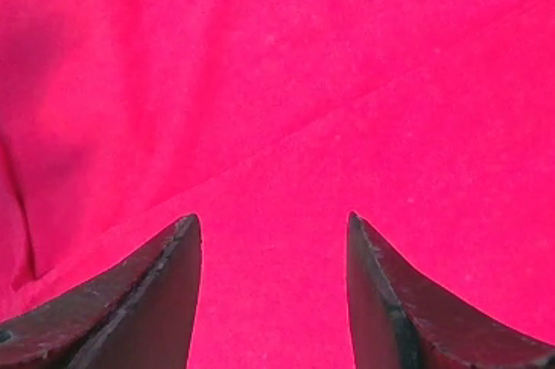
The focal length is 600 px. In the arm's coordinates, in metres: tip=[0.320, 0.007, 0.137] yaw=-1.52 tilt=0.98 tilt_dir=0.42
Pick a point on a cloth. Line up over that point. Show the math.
Cloth: at (453, 18)
Spot straight below the gripper: (419, 201)
Gap right in the picture ≈ 0.015 m
Gap up in the picture ≈ 0.077 m
Picture right, in the arm's axes = (cos(yaw), sin(yaw)) = (cos(-1.52), sin(-1.52)) = (0.051, -0.999)
Picture up, in the arm's axes = (-sin(yaw), cos(yaw)) = (0.999, 0.051)
Move = gap right · picture right + gap up · picture up = 0.015 · (0.051, -0.999) + 0.077 · (0.999, 0.051) = (0.078, -0.011) m
Target = tip + move = (0.320, 0.007) + (0.078, -0.011) = (0.398, -0.004) m
Distance to move = √(0.078² + (-0.011)²) = 0.079 m
Already lined up (within 0.02 m)? 0.079 ≥ 0.02, so no
